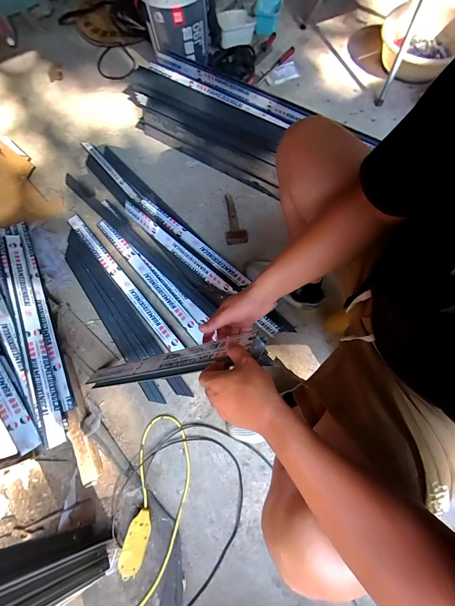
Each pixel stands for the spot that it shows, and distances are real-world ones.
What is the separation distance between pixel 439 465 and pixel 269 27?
2.038 meters

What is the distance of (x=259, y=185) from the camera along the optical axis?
108.0 centimetres

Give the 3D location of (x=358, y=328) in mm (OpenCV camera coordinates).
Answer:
(275, 54, 560)

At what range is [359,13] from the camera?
1510 millimetres

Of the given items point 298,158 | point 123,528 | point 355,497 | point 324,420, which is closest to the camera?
point 355,497

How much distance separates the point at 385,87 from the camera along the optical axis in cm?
119.5

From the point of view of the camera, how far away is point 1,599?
448mm

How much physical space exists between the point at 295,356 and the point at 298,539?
587 millimetres

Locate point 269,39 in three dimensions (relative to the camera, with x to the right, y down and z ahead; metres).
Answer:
(0.219, -1.393, 1.401)

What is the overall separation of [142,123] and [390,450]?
146.6cm

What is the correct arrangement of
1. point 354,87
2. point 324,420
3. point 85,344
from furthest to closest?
point 354,87 > point 85,344 > point 324,420

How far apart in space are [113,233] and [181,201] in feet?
0.966

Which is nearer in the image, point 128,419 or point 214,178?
point 128,419

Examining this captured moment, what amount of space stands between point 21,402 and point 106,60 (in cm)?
176.6

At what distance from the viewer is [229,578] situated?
2.296ft

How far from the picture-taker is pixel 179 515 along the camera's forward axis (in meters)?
0.743

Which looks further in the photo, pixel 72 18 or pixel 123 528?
pixel 72 18

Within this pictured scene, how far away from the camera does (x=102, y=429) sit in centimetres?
81.8

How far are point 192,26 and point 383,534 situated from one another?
1.768m

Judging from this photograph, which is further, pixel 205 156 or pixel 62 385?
pixel 205 156

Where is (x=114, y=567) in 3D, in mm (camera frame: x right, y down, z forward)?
(-305, 712, 714)

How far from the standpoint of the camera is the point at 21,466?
80.3 cm

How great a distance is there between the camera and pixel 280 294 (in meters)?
0.511
